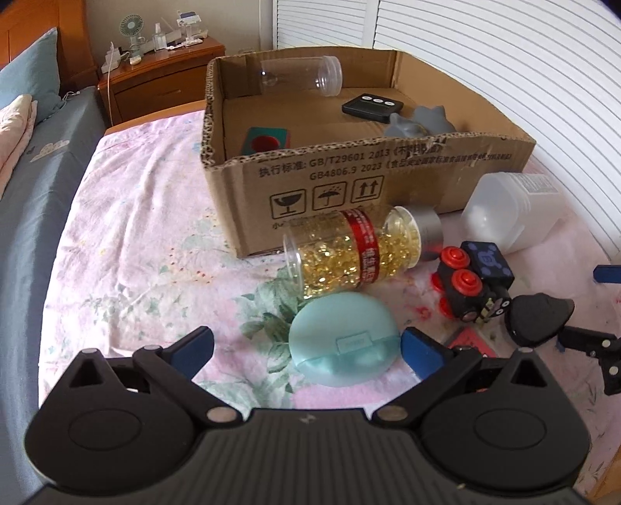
depth check: the grey toy seen at (420, 124) vs the round teal case seen at (341, 341), which is farther
(a) the round teal case
(b) the grey toy
Answer:
b
The teal-and-red cube seen at (267, 141) and the black remote seen at (372, 105): distance?
(a) 9.1 centimetres
(b) 35.0 centimetres
(c) 17.8 centimetres
Answer:
c
Please tell me whether the teal-and-red cube seen at (267, 141) or the black remote seen at (372, 105) is farther from the camera.
(a) the black remote
(b) the teal-and-red cube
Answer:
a
The open cardboard box seen at (349, 174): less than 30 centimetres from camera?
(a) Yes
(b) No
Answer:
a
how far is the open cardboard box seen at (349, 174) from the surface at (156, 182) in real life
(a) 18.3 centimetres
(b) 11.9 centimetres
Answer:
a
How far does the camera sit from the surface at (258, 316)?
(a) 11.0 centimetres
(b) 16.6 centimetres
Answer:
b
Of the surface at (104, 57) and the surface at (94, 172), which is a longer way from the camera?
(a) the surface at (104, 57)
(b) the surface at (94, 172)
Answer:
a
What is the distance between the camera and the surface at (300, 389)?
(a) 7.3 centimetres
(b) 14.3 centimetres
(c) 53.7 centimetres
(d) 27.7 centimetres
Answer:
b
